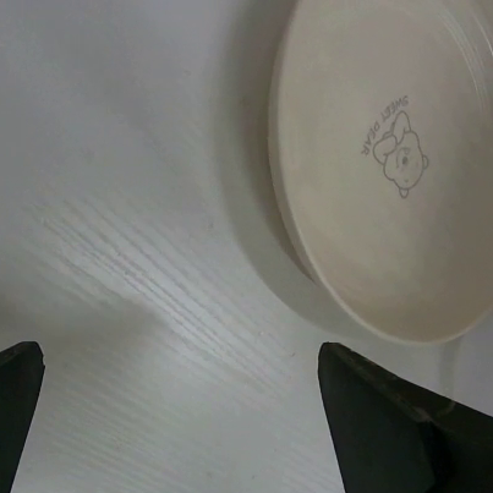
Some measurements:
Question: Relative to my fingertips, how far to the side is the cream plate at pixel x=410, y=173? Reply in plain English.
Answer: Roughly 11.5 centimetres to the right.

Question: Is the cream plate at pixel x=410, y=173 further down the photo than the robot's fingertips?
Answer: No.

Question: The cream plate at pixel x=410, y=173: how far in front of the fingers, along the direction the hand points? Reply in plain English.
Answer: 13.0 centimetres ahead.

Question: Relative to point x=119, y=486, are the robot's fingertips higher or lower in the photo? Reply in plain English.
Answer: The robot's fingertips are higher in the photo.

